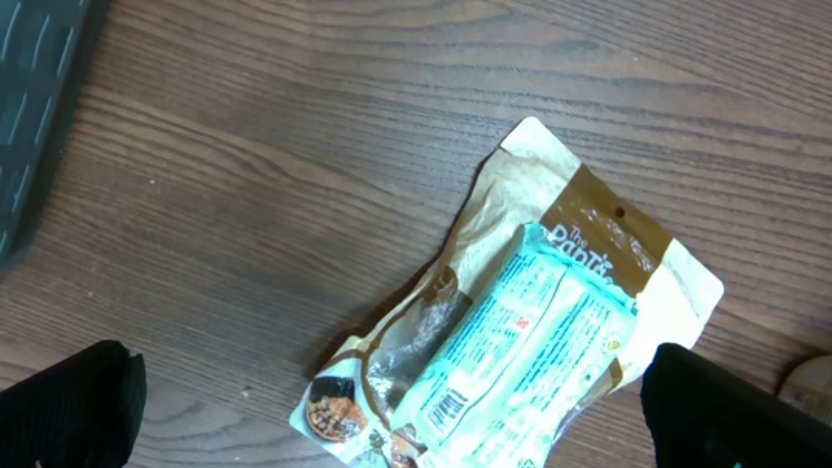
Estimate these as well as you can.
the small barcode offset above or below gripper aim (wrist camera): down: 5.5 in
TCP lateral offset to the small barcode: right: 1.5 in
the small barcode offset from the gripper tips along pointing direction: 4.3 in
